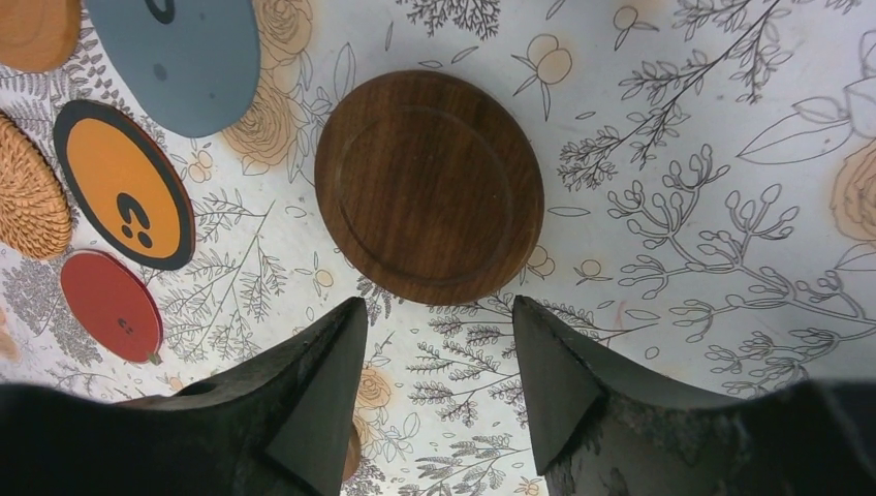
1. Which half of the picture (right or left) would you mask so that the wooden coaster near (123, 180) disappears?
left
2. If one sentence says the wooden coaster near (123, 180) is not left of centre and another says the wooden coaster near (123, 180) is not right of centre, which sentence is wrong, the second or the first?
the first
